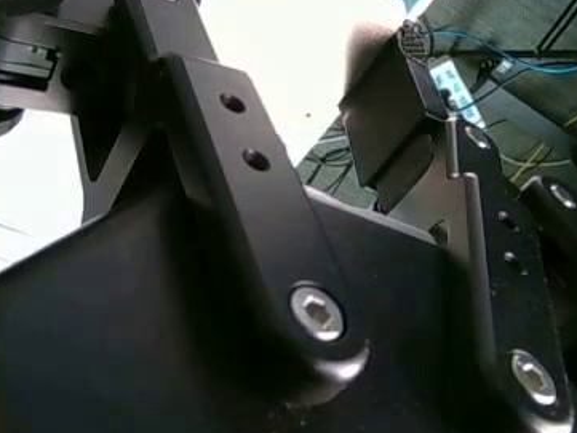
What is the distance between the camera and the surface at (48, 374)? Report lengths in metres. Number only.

0.060

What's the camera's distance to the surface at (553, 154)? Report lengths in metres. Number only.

1.545

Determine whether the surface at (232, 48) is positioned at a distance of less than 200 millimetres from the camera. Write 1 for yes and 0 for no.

1

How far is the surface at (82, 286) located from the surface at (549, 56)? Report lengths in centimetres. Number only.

132.3

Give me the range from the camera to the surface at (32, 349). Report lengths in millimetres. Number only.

61

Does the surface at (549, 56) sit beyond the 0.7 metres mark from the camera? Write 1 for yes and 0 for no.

1

